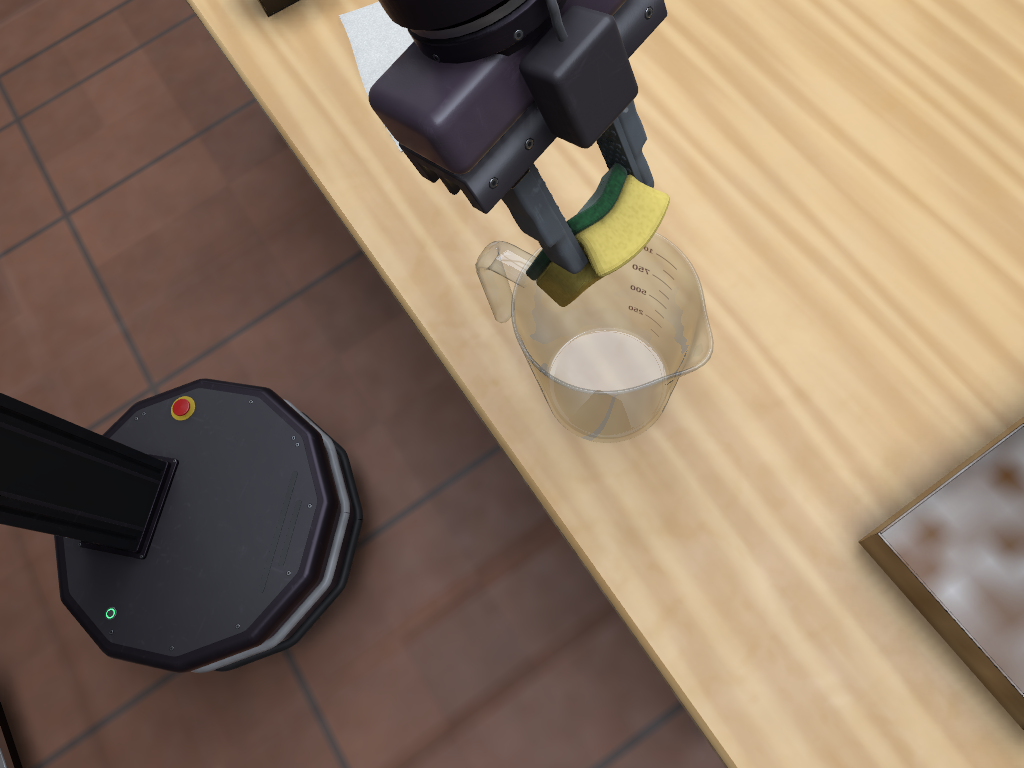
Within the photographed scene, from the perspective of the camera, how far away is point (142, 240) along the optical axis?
1.821 m

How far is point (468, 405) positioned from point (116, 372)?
0.856 meters

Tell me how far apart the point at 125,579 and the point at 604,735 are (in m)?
0.892

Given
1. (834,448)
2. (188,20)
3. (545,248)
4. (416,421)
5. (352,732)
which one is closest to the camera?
(545,248)

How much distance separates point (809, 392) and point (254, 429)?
3.393ft

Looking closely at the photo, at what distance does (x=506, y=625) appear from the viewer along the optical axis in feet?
4.556

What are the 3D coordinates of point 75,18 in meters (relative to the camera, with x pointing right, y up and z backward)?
(-1.301, 1.089, -2.138)

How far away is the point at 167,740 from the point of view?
54.90 inches

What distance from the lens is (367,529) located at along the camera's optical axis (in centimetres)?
148.9

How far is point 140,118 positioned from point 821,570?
209.5cm

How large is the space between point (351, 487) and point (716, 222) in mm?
1000

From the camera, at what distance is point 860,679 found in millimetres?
487

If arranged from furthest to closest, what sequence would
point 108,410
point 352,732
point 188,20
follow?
point 188,20
point 108,410
point 352,732

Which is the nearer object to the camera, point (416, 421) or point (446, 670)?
point (446, 670)

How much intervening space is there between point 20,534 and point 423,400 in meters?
0.939

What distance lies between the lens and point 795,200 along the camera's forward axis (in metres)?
0.619

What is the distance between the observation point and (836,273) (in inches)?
23.26

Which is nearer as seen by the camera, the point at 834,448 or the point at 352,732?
the point at 834,448

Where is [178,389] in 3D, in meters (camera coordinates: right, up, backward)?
(-0.634, -0.010, -1.364)

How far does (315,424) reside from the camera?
4.852 feet

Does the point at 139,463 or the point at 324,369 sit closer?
the point at 139,463

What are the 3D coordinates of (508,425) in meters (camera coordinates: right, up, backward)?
(-0.003, -0.034, -0.581)

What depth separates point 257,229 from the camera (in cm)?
178.8
